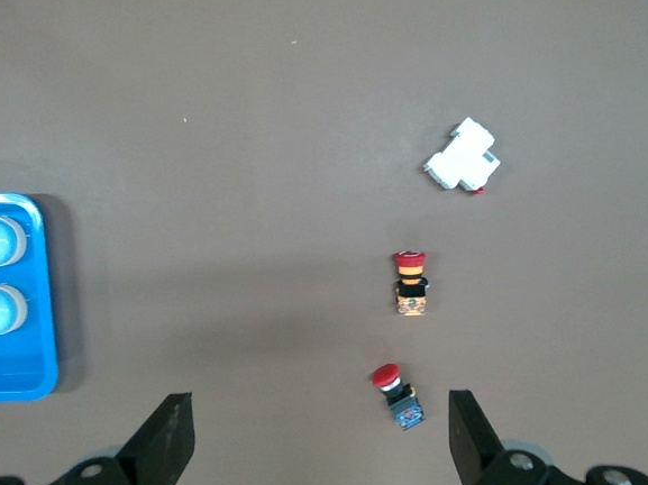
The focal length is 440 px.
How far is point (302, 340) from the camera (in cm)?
57.0
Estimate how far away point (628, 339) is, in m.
0.57
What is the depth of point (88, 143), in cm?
54.6
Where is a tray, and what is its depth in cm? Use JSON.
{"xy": [21, 374], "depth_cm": 56.8}
